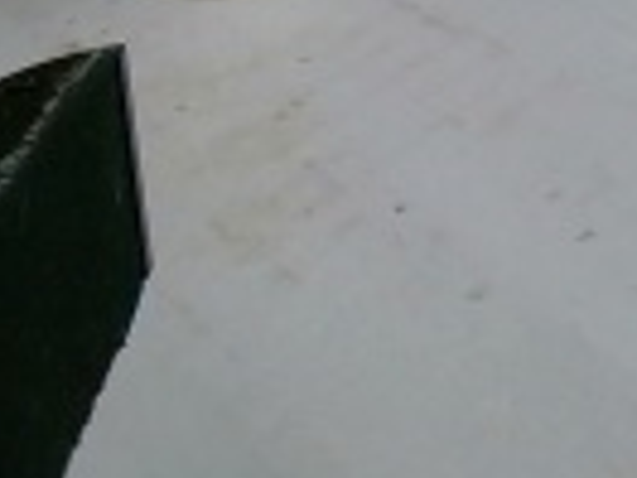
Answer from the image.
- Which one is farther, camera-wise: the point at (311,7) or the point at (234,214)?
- The point at (311,7).
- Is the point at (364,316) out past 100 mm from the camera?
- Yes.
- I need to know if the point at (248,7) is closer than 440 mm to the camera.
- Yes.
